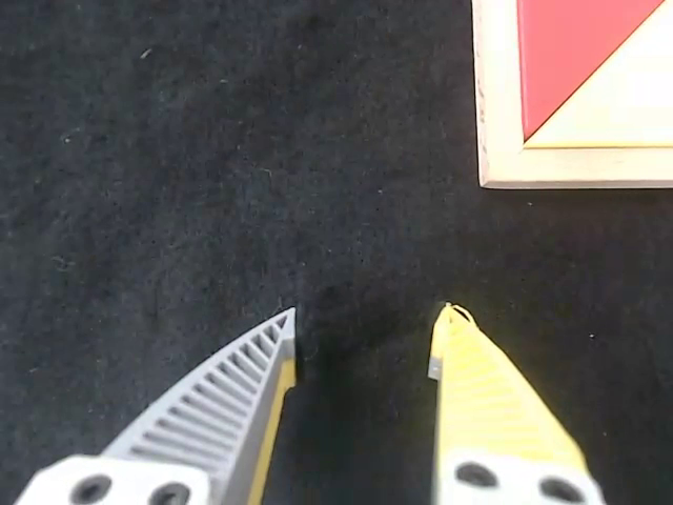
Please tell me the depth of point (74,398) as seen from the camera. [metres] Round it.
0.14 metres

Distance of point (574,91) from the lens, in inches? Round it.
6 inches

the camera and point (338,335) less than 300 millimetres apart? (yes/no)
Yes

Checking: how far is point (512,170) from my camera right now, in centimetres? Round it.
14 centimetres

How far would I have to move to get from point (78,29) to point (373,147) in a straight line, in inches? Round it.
4 inches

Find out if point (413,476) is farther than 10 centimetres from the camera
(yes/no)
Yes

